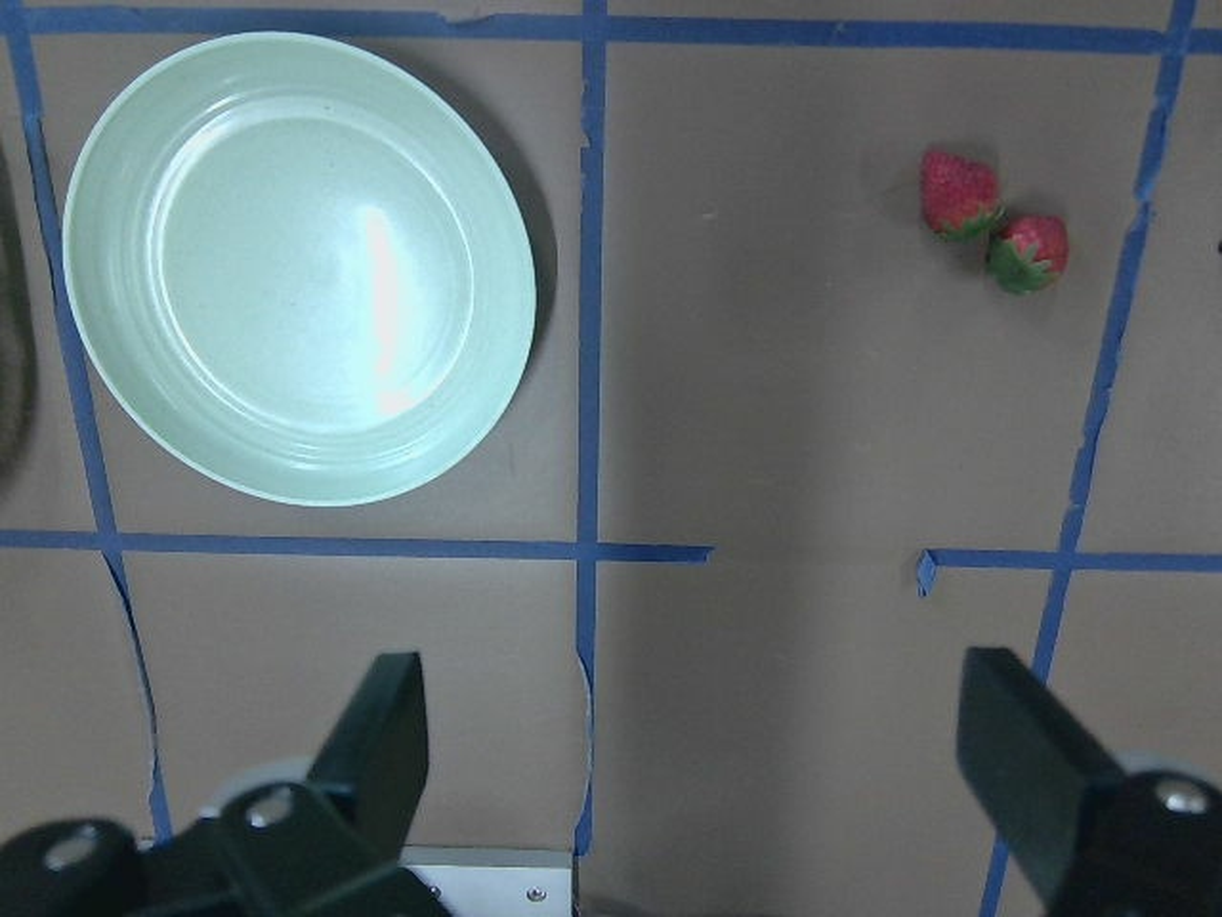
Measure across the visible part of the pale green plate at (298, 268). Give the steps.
True size ≈ 19.7 cm
Edge pixels: (65, 269), (531, 269)
Size in pixels = 531 - 65 = 466 px
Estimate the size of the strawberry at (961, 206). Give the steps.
True size ≈ 3.3 cm
Edge pixels: (961, 157), (961, 239)
Size in pixels = 239 - 157 = 82 px
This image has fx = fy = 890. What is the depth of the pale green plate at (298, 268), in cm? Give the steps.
Distance = focal length · true size / size in pixels = 890 · 19.7 / 466 = 37.6 cm
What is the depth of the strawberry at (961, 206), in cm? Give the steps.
Distance = focal length · true size / size in pixels = 890 · 3.3 / 82 = 35.8 cm
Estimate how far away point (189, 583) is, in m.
0.454
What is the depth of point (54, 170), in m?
0.384
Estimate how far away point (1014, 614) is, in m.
0.457
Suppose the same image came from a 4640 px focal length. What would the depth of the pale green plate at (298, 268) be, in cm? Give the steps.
Distance = focal length · true size / size in pixels = 4640 · 19.7 / 466 = 196.2 cm
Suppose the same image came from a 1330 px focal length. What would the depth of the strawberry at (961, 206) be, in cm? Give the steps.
Distance = focal length · true size / size in pixels = 1330 · 3.3 / 82 = 53.5 cm
